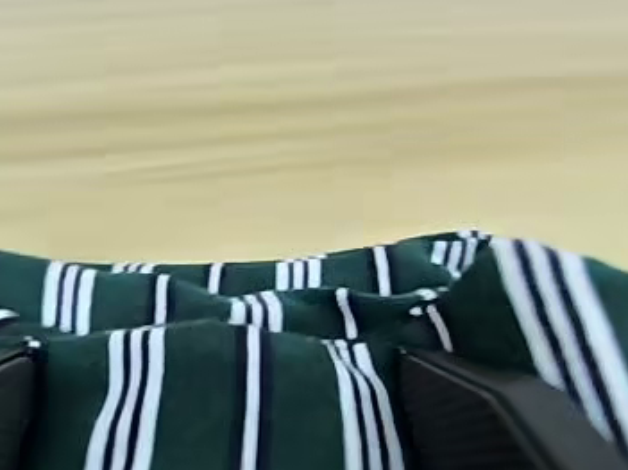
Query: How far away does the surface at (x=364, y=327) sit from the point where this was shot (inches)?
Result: 4.4 inches
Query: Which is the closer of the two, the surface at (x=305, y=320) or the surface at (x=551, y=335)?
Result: the surface at (x=551, y=335)
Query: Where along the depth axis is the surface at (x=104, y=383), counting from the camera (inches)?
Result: 3.3 inches
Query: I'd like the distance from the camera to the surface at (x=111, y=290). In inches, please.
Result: 4.3 inches
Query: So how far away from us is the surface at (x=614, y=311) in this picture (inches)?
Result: 3.2 inches
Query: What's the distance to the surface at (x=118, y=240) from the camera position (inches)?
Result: 5.3 inches
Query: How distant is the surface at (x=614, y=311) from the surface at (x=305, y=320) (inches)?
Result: 2.0 inches
